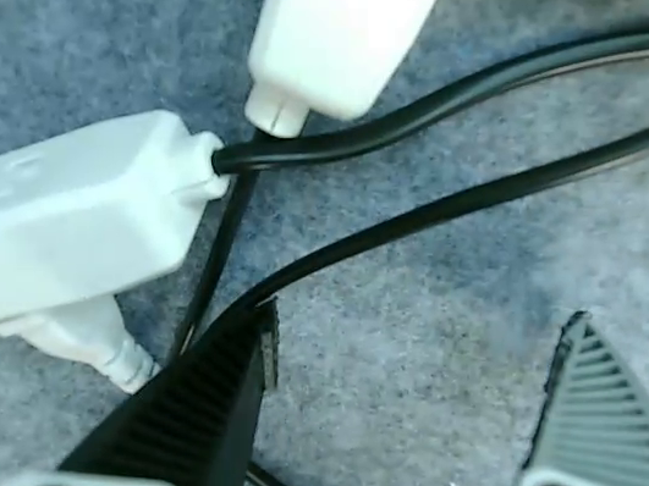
In this photo, does the spot at pixel 6,319 lie less than 6 centimeters from the point the shot was taken from?

No.

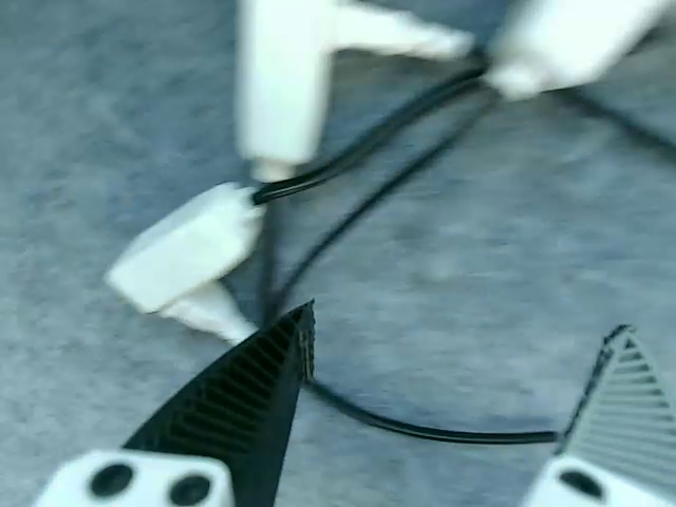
In this photo, does the spot at pixel 356,30 lie less than 30 centimeters from the point the shot was taken from?

Yes.

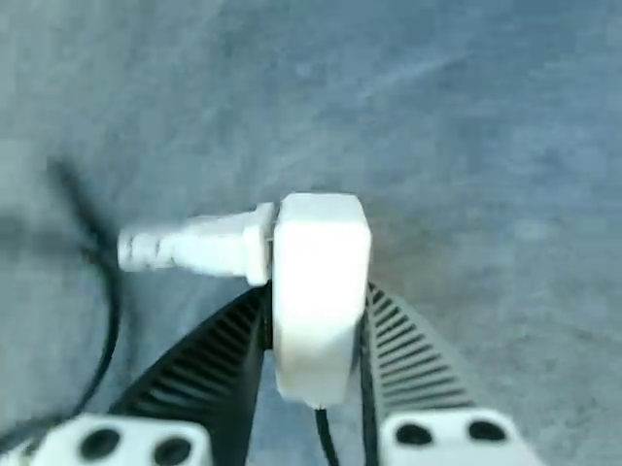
In this photo, does the spot at pixel 256,433 lie less than 10 centimeters from the point the shot was taken from?

No.

